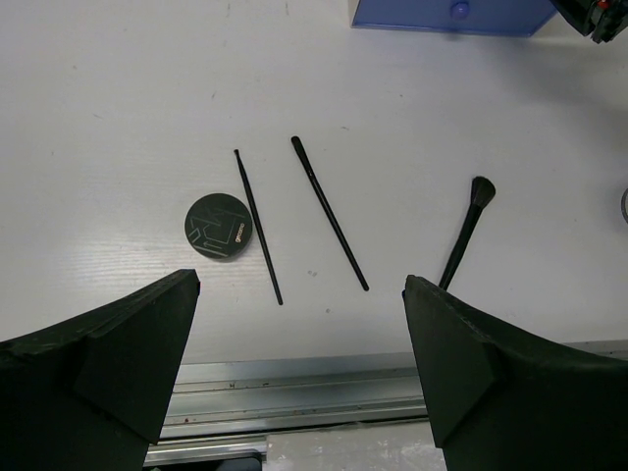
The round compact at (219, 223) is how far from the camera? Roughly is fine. 357 millimetres
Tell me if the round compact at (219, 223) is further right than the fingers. no
